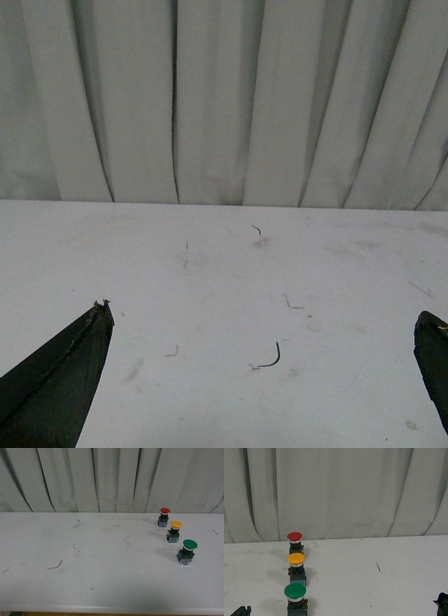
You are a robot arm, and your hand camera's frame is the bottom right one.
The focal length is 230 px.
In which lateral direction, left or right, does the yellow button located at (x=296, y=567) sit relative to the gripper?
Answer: Left.
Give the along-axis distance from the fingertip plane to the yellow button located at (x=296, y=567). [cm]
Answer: 33.9 cm.
